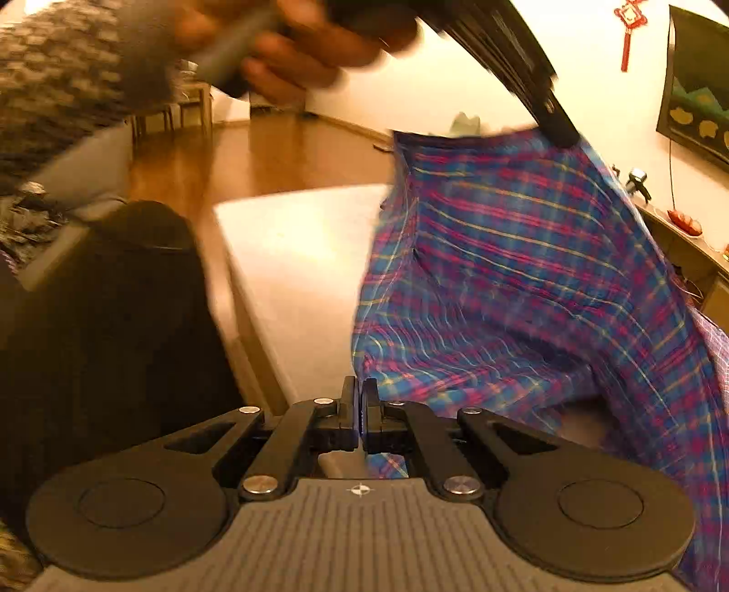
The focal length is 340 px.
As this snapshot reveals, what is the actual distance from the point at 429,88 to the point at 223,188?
2035mm

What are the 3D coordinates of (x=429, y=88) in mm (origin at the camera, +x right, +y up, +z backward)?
(577, 2018, -2593)

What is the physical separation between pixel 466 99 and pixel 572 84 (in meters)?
0.990

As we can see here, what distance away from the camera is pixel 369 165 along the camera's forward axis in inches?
103.51

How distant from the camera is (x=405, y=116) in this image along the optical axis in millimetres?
2994

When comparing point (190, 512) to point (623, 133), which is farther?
point (623, 133)

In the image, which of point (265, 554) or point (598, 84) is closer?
point (265, 554)

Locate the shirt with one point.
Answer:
(524, 273)

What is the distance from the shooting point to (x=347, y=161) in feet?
8.737

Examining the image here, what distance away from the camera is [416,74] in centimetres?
266.3

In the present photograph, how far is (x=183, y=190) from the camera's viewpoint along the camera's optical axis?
6.426ft

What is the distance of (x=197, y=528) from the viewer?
44 millimetres

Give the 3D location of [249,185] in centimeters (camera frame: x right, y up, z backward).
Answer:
(-77.8, 83.0, -207.7)

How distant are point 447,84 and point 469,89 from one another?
273mm

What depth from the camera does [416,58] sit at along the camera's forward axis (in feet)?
8.484

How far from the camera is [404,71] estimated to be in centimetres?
277.8

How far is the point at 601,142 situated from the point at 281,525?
2.256 m
